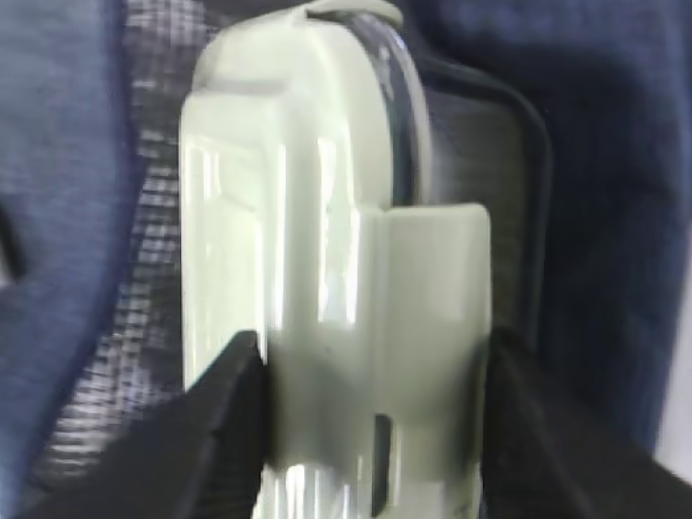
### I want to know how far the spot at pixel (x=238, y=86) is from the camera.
roughly 12.2 centimetres

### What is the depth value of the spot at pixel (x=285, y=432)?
roughly 11.2 centimetres

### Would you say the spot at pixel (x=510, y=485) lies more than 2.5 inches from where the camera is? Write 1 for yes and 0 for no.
1

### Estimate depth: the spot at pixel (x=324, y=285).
roughly 9.8 centimetres

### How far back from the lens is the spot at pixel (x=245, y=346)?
roughly 10.8 centimetres

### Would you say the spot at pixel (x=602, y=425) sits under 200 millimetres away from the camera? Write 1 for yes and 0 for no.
1

